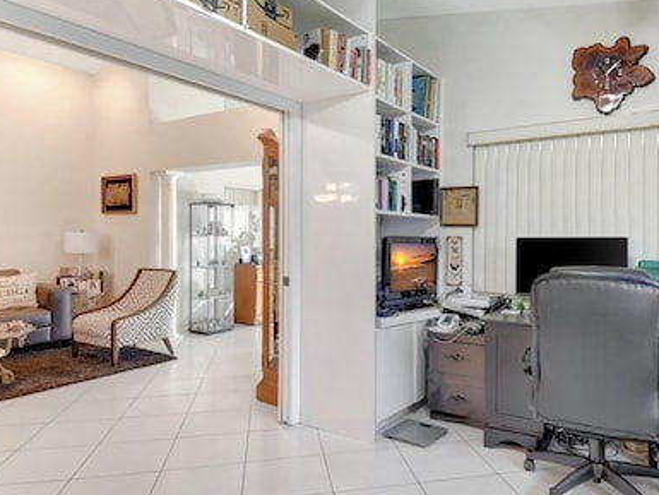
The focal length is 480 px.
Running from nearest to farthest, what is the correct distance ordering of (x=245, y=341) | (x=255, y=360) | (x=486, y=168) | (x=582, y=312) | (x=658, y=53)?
(x=582, y=312), (x=658, y=53), (x=486, y=168), (x=255, y=360), (x=245, y=341)

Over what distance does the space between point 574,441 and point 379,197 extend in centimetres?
195

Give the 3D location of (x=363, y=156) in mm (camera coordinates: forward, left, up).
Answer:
(2894, -226, 553)

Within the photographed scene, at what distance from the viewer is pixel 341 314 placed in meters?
3.02

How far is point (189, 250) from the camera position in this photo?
6.37 m

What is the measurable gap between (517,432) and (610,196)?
164cm

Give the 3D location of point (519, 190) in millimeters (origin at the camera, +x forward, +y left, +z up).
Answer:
(3323, -1396, 412)

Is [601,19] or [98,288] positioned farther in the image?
[98,288]

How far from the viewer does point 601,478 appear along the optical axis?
7.02 feet

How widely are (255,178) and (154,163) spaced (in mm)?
1593

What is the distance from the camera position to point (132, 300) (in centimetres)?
551

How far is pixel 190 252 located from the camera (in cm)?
638

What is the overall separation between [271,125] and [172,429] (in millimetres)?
3125

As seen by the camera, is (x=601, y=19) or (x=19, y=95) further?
(x=19, y=95)

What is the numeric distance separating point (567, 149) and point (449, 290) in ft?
4.41

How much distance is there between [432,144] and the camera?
11.9ft

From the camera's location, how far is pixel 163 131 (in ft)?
19.9

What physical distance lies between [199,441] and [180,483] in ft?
1.72

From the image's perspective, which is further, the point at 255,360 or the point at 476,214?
the point at 255,360

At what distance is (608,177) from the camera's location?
2.95 metres

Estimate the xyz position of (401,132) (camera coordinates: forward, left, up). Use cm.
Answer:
(332, -52, 81)

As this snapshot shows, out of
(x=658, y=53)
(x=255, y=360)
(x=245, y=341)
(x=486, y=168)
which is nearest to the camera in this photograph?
(x=658, y=53)

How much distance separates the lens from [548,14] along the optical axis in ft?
10.3
